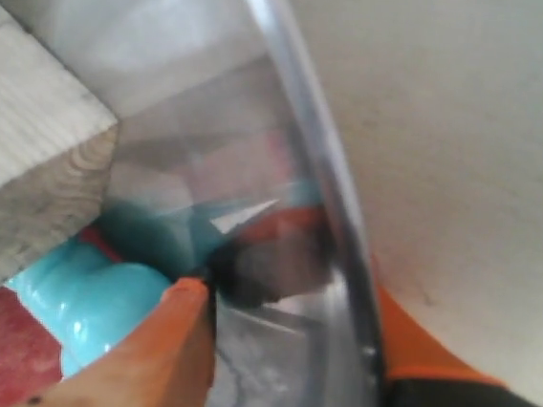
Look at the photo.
the point at [496, 97] observed depth: 3.4in
d(the point at [353, 4], the point at [403, 217]): 1.9in
sensor-to-point at [525, 88] distance: 3.3in
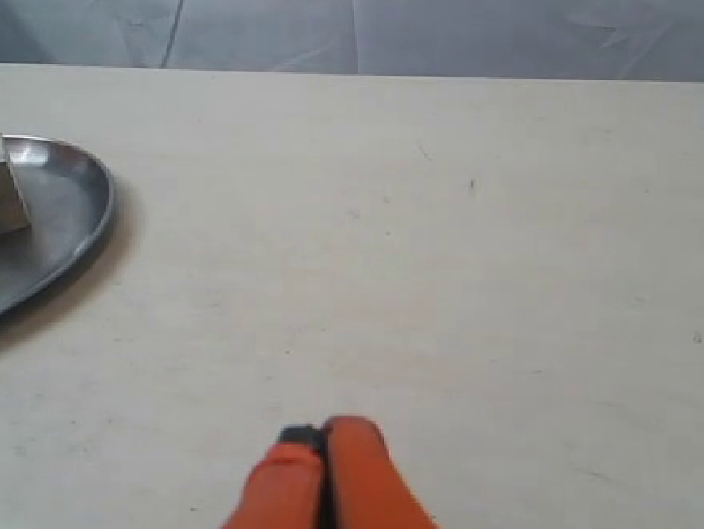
the plate at [58, 201] observed depth: 21.3in
d(the point at [624, 401], the plate at [58, 201]): 15.1in
sensor-to-point at [402, 455] distance: 13.5in
